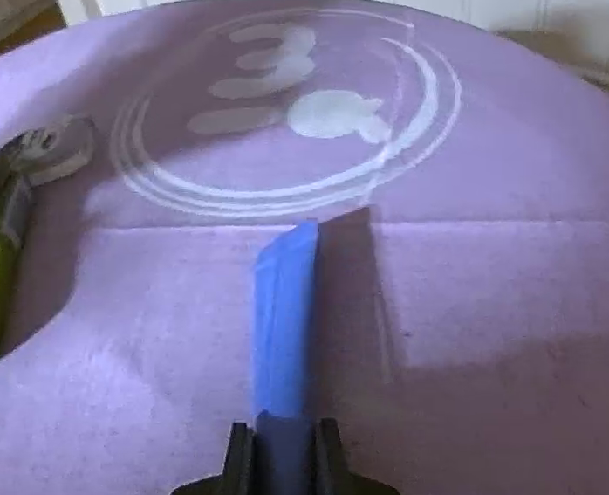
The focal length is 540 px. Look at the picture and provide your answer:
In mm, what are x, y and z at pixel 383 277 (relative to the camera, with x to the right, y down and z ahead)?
(24, 9, 164)

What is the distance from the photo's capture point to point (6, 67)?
0.316 m

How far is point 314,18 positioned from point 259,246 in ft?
0.538

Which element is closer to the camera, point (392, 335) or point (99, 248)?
point (392, 335)

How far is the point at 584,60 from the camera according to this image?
83.1 cm

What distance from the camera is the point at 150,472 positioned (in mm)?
130

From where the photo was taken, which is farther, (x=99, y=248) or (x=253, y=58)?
(x=253, y=58)

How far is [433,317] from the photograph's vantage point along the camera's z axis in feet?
0.498

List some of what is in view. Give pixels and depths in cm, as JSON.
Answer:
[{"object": "long blue wrapper", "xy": [285, 317], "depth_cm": 14.6}, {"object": "purple tablecloth", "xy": [576, 388], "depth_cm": 13.0}, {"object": "roll", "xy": [58, 141], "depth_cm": 21.8}]

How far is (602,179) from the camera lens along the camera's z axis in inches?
7.05

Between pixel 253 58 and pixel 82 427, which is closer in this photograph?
pixel 82 427

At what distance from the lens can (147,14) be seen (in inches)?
12.68

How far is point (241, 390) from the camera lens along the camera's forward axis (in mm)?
144

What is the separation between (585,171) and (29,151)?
0.228m

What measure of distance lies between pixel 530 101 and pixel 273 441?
178 millimetres

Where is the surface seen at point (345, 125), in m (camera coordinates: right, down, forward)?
(0.017, -0.050, 0.217)

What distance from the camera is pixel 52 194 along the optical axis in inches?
8.60

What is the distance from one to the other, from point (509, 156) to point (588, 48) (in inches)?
31.95
